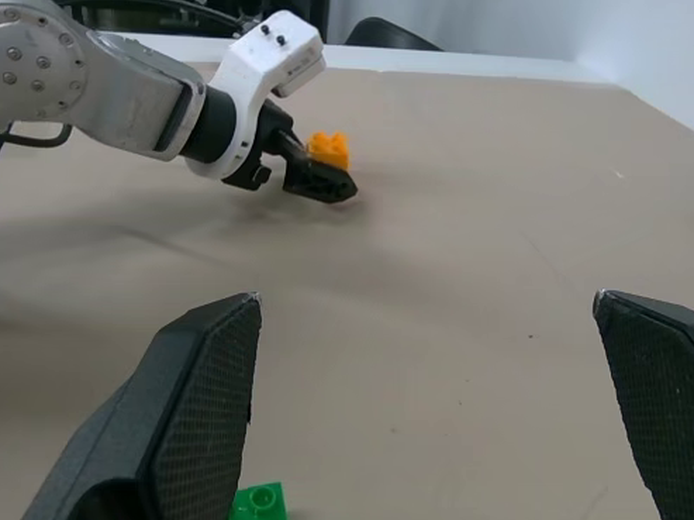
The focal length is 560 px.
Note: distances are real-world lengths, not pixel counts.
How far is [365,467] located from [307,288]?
0.126 meters

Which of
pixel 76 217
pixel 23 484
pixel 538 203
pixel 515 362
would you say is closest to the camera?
pixel 23 484

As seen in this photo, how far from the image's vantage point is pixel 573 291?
14.57 inches

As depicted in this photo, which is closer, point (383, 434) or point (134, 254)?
point (383, 434)

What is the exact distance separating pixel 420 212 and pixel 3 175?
0.304 m

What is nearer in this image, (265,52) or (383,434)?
(383,434)

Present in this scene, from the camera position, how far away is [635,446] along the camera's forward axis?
87mm

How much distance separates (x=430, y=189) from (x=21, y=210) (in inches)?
11.73

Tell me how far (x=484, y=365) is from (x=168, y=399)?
0.259 metres

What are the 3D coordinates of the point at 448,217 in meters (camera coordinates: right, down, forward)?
(0.079, -0.033, 0.429)

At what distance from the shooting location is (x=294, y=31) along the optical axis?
341 mm

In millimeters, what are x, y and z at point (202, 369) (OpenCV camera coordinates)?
(-19, 14, 73)

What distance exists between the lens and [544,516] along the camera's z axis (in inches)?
9.19

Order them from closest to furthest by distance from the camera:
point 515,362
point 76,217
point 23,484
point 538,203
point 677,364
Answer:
point 677,364, point 23,484, point 515,362, point 76,217, point 538,203

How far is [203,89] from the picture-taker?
32.9cm

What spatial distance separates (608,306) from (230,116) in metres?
0.290

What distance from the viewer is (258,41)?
13.52 inches

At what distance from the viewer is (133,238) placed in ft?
1.197

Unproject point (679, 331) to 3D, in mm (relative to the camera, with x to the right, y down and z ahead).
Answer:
(46, 10, 74)

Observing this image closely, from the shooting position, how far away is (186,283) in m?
0.335

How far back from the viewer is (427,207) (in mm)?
438

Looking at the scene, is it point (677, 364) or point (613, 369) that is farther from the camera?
point (613, 369)

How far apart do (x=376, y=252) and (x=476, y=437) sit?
0.153 metres
